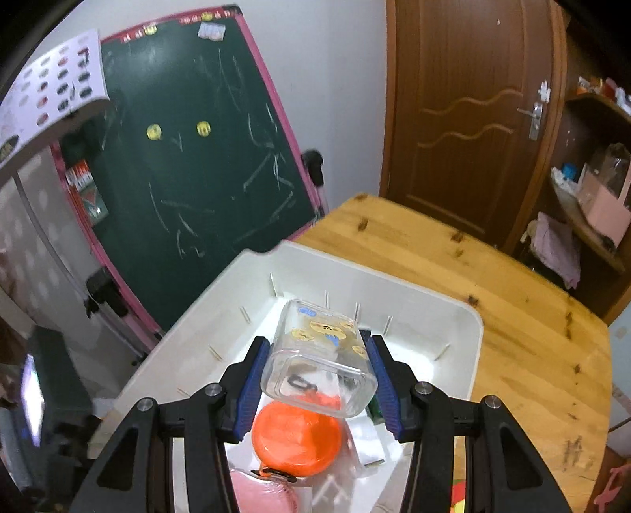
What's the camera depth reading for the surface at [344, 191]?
121.0 cm
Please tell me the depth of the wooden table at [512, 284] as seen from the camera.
31.2 cm
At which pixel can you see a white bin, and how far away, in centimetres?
[392, 300], 23.3 cm
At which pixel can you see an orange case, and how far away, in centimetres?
[298, 438], 16.4 cm
